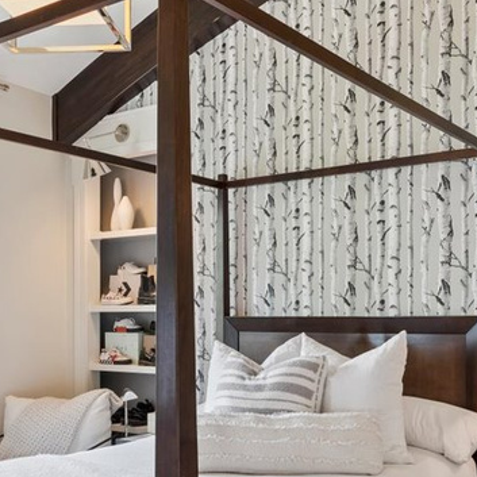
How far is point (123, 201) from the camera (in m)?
4.531
